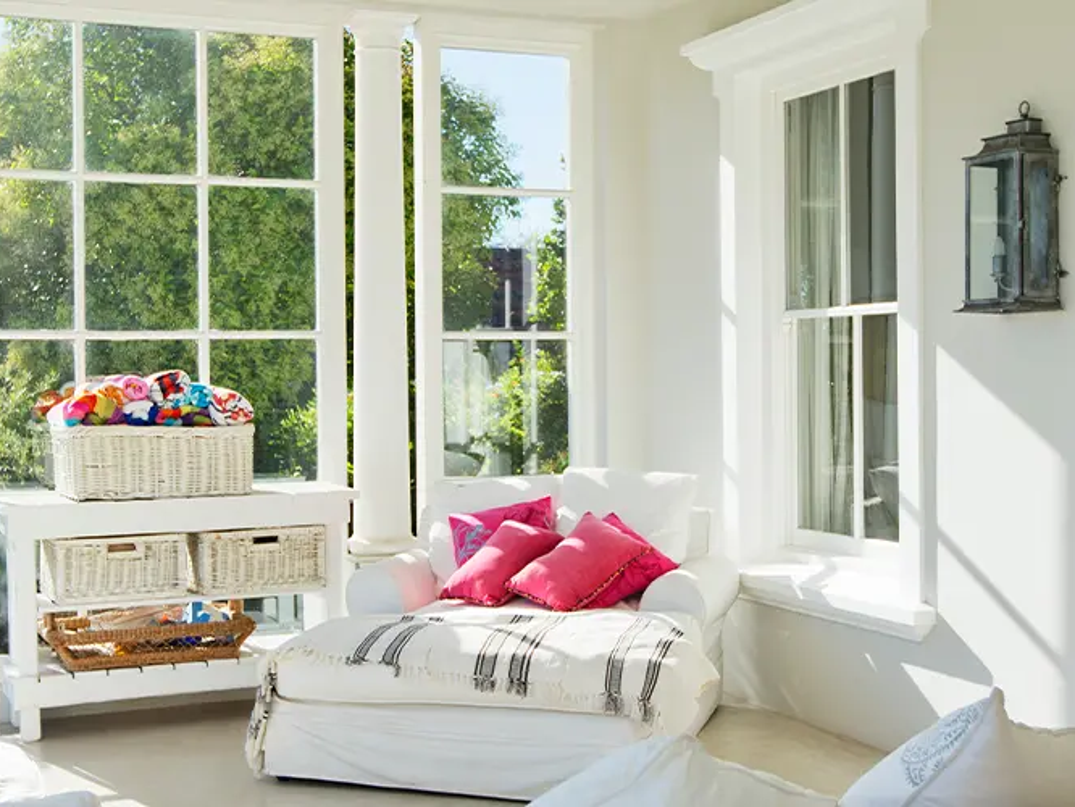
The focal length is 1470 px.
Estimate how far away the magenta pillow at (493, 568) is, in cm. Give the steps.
Edge pixels: (439, 597), (563, 537)
Physical span ~ 42.2 cm
Span in pixels = sqrt((563 - 439)**2 + (597 - 537)**2) = 138 px
Depth = focal length * physical span / span in pixels = 1470 * 42.2 / 138 = 449.5 cm
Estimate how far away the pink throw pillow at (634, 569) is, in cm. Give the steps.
Edge pixels: (610, 513), (610, 607)
Physical span ~ 28.8 cm
Span in pixels = 607 - 513 = 94 px
Depth = focal length * physical span / span in pixels = 1470 * 28.8 / 94 = 450.4 cm
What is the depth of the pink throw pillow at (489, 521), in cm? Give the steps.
Edge pixels: (451, 541), (555, 521)
Physical span ~ 34.2 cm
Span in pixels = sqrt((555 - 451)**2 + (541 - 521)**2) = 106 px
Depth = focal length * physical span / span in pixels = 1470 * 34.2 / 106 = 474.3 cm
